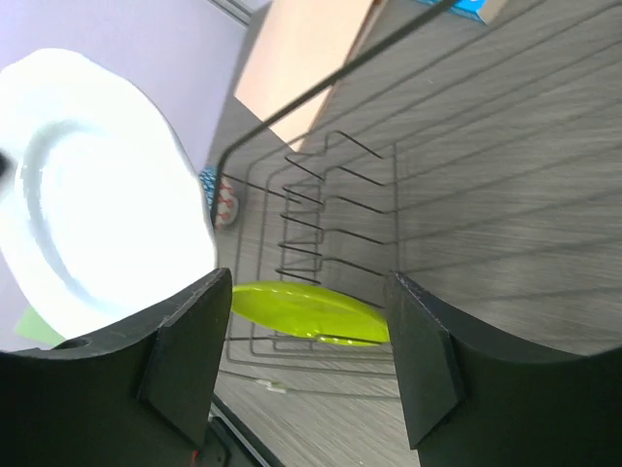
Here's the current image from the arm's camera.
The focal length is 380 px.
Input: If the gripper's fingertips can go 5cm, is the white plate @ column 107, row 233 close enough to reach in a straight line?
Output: no
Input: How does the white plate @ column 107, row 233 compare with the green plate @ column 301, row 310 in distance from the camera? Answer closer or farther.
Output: closer
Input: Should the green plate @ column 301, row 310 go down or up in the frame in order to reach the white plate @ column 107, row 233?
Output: up
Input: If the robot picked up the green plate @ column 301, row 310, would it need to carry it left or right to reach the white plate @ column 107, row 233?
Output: left
